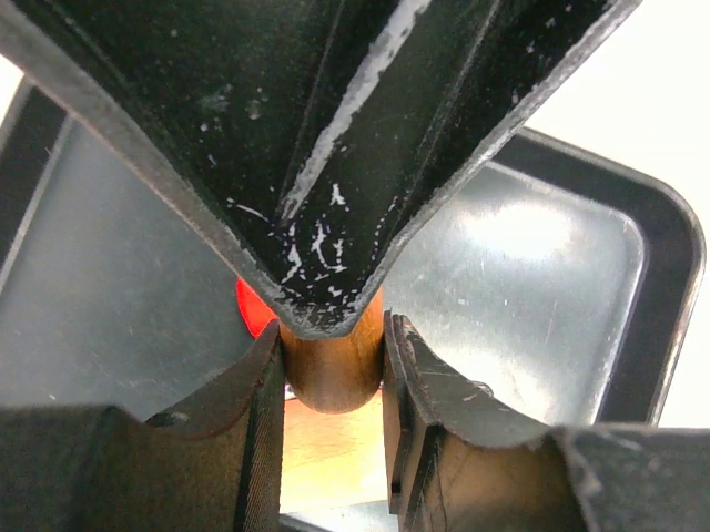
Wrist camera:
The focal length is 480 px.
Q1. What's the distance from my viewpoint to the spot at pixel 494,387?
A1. 25.1 cm, roughly.

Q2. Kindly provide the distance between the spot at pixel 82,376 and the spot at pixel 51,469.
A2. They're about 24.1 cm apart.

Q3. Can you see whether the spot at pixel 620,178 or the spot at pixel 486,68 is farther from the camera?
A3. My answer is the spot at pixel 620,178.

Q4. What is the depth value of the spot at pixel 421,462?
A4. 7.4 cm or so.

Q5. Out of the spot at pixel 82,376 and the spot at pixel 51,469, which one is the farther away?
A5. My answer is the spot at pixel 82,376.

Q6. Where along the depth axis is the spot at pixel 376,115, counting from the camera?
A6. Looks like 6.5 cm.

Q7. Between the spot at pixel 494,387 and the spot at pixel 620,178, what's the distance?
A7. I'd say 12.3 cm.

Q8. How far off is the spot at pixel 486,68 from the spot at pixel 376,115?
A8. Around 1.6 cm, point to point.

